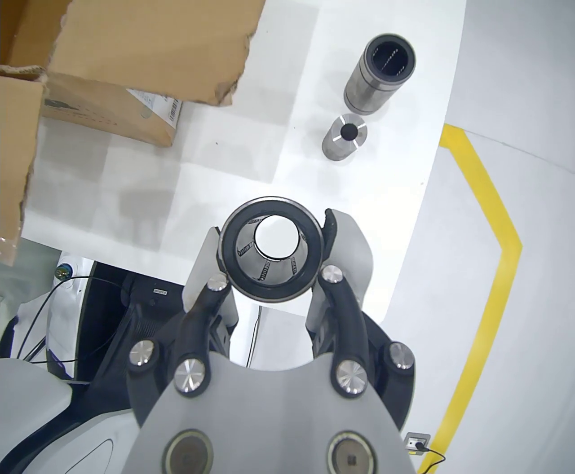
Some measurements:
how far between pixel [350, 9] and pixel [168, 164]
Answer in centimetres. Leave out the unit.
30.5
how far between pixel [300, 37] and pixel [275, 239]
Answer in centimetres. Leave out the unit.
25.6
how far between pixel [264, 47] and pixel [166, 125]
Answer in centimetres. Leave out the unit.
15.6
What's the camera's distance to pixel [275, 239]? Answer in centimetres. Leave out the unit.
27.6
